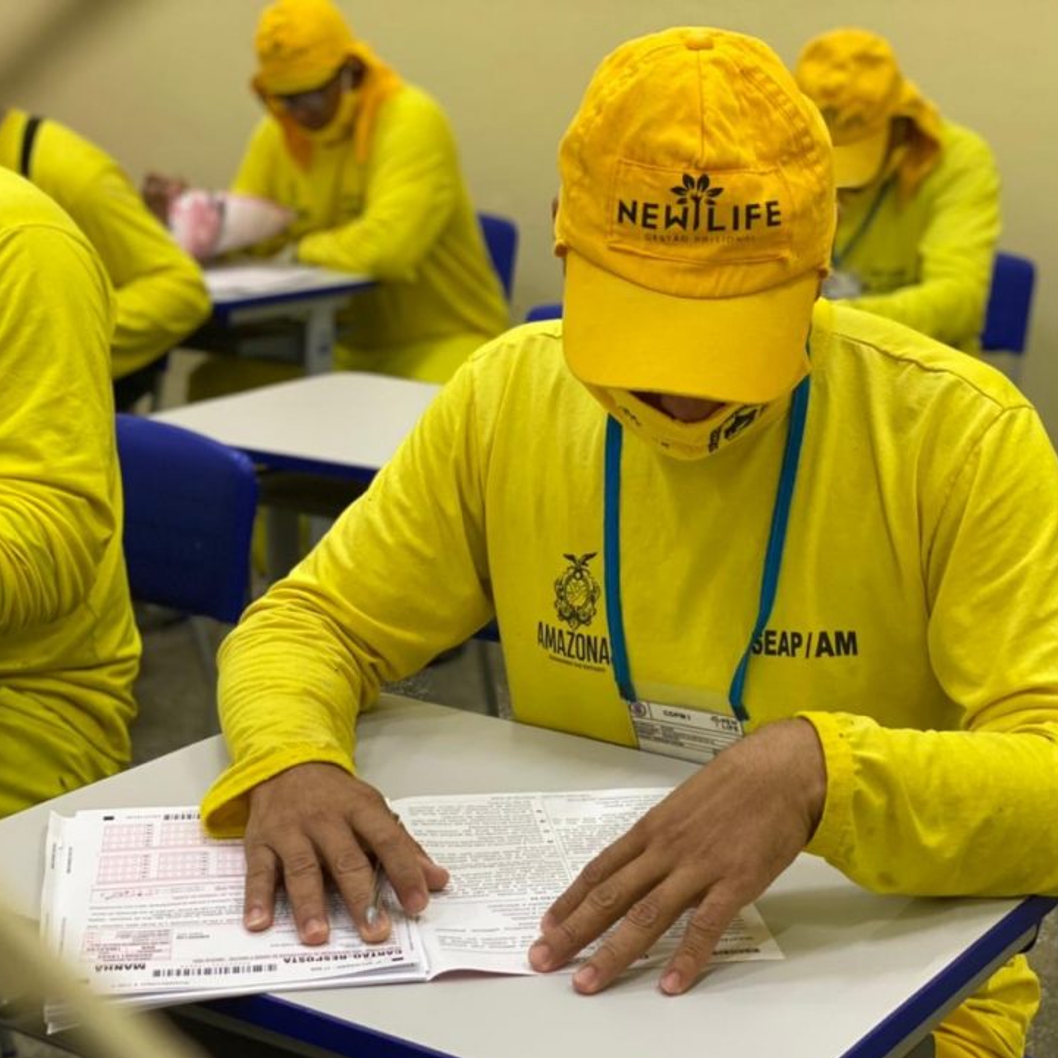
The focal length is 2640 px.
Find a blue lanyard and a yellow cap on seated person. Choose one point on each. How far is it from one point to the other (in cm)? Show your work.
Blue lanyard: at (766, 568), depth ~ 168.8 cm
Yellow cap on seated person: at (693, 219), depth ~ 154.2 cm
Offset in the image plane ~ 21.1 cm
Depth offset = 168.8 - 154.2 = 14.6 cm
Straight-line distance = sqrt(offset in the image plane**2 + depth offset**2) = sqrt(21.1**2 + 14.6**2) = 25.7 cm
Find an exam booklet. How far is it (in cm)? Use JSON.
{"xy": [194, 901], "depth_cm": 155.3}
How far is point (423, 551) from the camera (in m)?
1.824
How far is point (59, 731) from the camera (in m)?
2.076
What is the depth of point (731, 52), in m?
1.568
